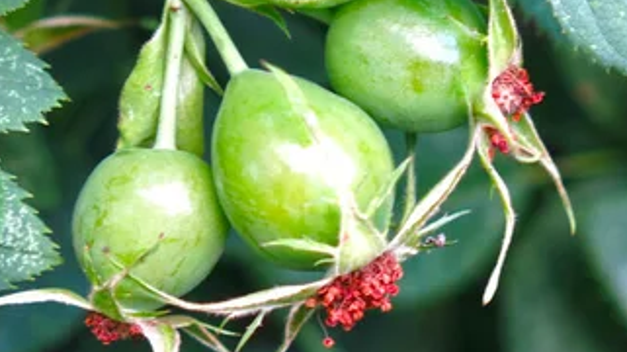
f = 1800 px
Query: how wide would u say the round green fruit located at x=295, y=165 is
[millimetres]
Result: 13 mm
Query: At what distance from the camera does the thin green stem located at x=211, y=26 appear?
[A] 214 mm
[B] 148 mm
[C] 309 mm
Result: B
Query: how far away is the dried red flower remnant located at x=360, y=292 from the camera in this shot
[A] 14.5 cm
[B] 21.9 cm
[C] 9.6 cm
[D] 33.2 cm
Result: A
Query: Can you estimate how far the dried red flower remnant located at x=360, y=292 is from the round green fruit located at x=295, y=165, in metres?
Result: 0.013 m
